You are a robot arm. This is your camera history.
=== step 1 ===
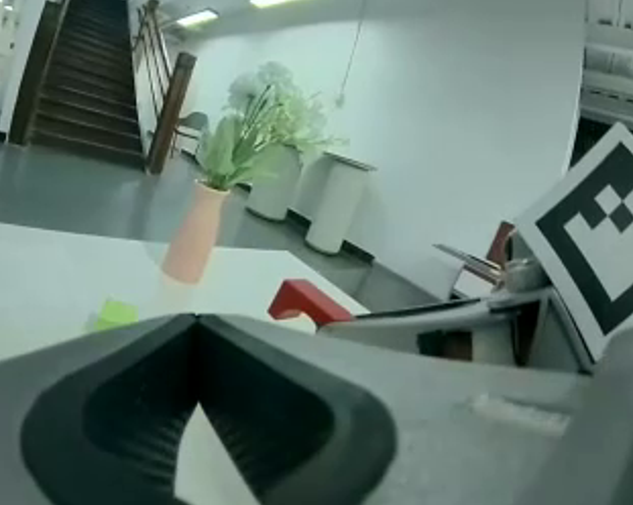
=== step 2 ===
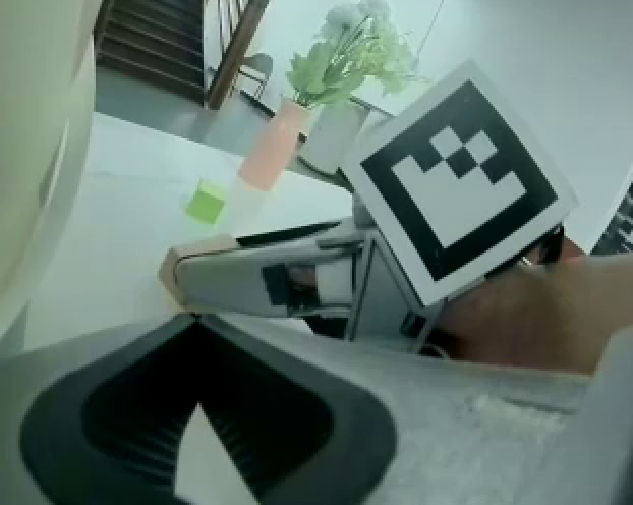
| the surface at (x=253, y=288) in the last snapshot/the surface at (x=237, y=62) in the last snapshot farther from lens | The surface at (x=237, y=62) in the last snapshot |
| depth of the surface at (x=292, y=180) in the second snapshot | 0.53 meters |
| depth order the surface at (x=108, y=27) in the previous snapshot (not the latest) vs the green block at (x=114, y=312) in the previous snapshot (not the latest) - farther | The surface at (x=108, y=27) in the previous snapshot (not the latest) |
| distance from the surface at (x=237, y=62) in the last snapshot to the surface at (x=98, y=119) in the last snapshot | 2.68 meters |
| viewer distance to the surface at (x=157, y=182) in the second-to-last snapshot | 2.43 meters |
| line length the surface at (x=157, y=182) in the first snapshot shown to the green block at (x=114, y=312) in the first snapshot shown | 2.61 meters |
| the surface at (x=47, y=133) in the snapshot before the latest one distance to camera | 1.79 meters |
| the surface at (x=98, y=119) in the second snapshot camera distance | 0.29 meters |
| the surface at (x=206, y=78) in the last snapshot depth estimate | 2.67 meters |
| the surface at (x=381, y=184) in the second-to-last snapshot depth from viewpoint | 2.59 meters |
